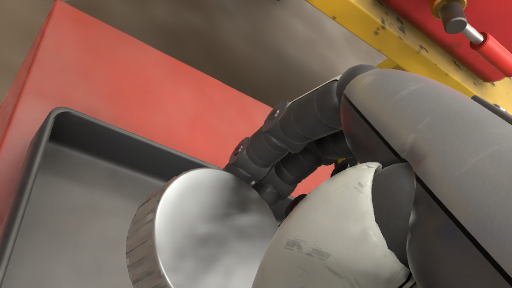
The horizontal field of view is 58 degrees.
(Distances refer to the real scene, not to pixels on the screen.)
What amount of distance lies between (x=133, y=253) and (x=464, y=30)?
39.9cm

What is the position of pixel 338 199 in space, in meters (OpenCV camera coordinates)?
(0.014, 0.010, 0.079)

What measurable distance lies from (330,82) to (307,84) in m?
1.039

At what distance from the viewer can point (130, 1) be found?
88.4cm

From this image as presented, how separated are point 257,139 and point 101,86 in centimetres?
21.9

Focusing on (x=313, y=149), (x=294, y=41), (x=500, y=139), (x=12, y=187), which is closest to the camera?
(x=500, y=139)

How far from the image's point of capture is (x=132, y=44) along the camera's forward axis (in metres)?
0.378

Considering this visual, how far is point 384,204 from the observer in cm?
7.6

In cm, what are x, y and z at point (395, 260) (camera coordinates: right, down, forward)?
(2.2, 1.9, 7.4)

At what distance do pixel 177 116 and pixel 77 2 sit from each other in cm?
54.1

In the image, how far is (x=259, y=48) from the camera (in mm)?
1089

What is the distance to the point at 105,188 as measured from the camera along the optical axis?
299mm

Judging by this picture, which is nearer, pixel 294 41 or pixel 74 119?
pixel 74 119

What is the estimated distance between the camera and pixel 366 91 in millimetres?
101

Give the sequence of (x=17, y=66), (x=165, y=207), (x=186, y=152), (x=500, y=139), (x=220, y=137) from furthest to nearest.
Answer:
(x=17, y=66)
(x=220, y=137)
(x=186, y=152)
(x=165, y=207)
(x=500, y=139)

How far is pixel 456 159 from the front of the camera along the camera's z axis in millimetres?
70

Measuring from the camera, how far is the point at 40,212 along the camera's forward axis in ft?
0.874

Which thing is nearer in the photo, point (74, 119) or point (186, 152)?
point (74, 119)

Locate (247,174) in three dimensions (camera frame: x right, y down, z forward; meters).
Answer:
(-0.003, 0.011, 0.165)

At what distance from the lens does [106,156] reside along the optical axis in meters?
0.305

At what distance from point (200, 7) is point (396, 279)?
1.006 meters

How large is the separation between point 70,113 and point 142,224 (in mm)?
154
